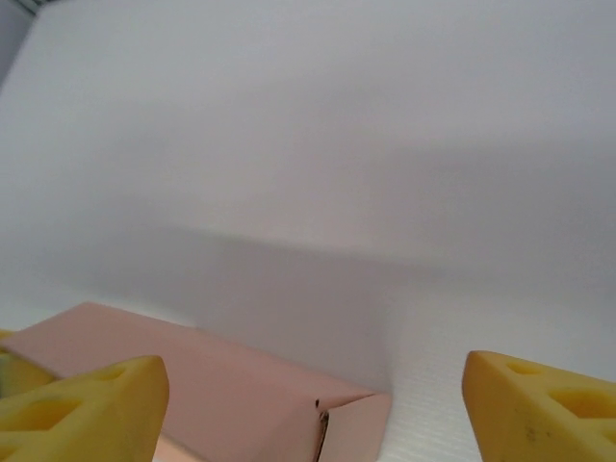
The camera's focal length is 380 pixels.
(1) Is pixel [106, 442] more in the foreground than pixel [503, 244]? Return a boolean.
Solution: true
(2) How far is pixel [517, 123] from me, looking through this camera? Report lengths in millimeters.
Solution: Estimated at 243mm.
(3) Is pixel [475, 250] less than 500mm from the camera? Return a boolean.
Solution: true
